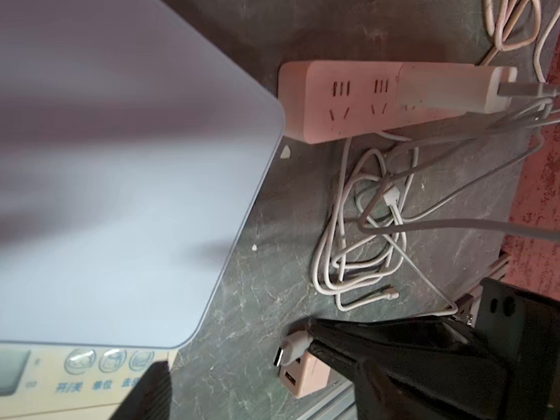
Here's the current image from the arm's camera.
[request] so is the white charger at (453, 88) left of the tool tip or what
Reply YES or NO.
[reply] NO
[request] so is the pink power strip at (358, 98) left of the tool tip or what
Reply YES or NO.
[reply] NO
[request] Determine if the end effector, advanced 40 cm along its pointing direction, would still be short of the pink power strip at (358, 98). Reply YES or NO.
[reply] NO
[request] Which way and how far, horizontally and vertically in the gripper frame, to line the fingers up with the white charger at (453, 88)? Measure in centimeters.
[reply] Right: 12 cm, then up: 4 cm
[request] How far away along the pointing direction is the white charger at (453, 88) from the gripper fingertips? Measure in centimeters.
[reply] Approximately 15 cm
